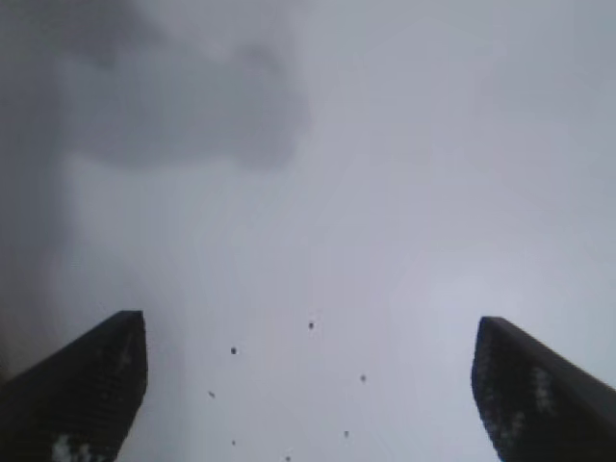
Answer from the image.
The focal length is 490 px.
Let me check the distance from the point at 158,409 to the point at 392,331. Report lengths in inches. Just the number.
6

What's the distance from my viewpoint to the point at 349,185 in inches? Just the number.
11

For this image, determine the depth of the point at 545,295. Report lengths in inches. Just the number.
11

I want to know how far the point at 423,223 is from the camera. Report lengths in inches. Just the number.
11

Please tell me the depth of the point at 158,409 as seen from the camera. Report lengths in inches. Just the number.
12

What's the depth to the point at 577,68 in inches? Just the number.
11

